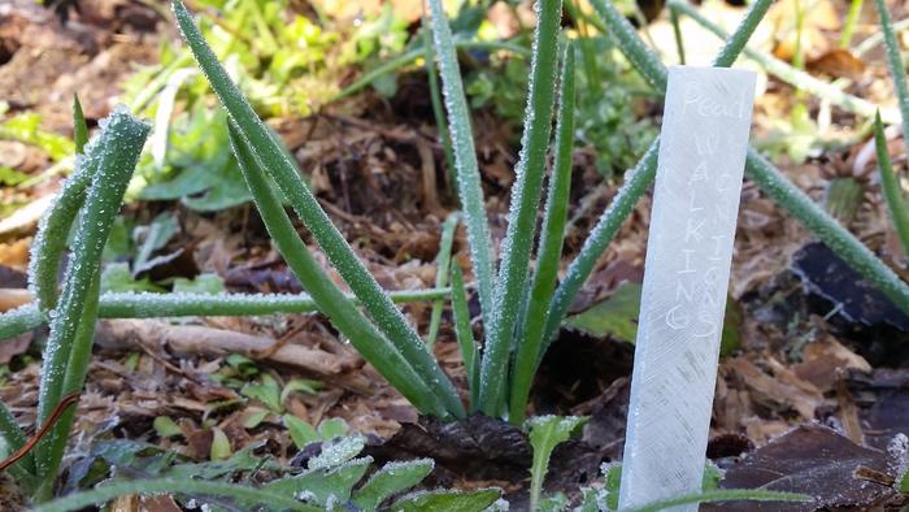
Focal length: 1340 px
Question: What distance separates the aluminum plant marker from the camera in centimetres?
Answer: 37.5

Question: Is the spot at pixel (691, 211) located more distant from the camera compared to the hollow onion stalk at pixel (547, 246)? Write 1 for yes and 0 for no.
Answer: 0

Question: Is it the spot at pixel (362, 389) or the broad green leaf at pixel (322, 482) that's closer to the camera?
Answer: broad green leaf at pixel (322, 482)

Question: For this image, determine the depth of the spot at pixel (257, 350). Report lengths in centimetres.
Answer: 56.5

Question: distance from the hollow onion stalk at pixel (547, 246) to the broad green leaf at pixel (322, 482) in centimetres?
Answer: 10.4

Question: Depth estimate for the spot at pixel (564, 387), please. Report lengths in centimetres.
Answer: 55.1

